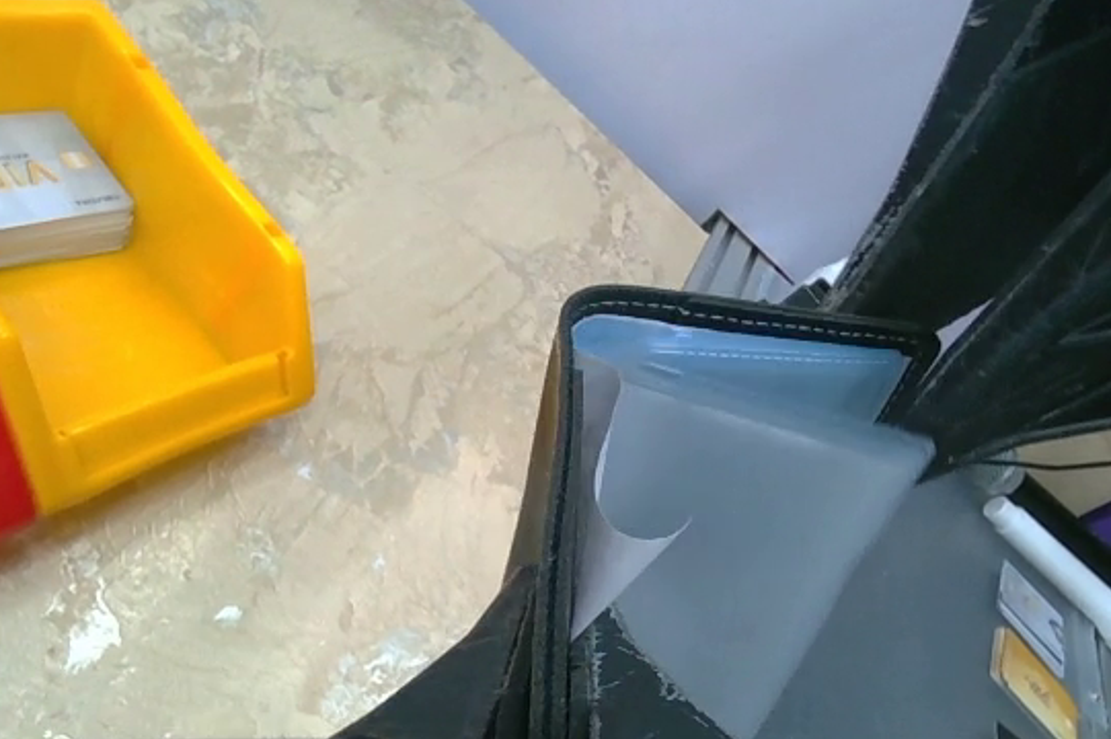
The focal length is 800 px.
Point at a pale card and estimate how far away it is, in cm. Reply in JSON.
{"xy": [29, 185], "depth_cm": 32.5}
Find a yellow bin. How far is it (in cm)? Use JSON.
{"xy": [163, 345], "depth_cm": 35.6}
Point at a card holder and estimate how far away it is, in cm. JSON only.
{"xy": [758, 510], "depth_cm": 14.1}
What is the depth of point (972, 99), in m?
0.142
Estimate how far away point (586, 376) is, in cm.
12.8
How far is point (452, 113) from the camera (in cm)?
57.1
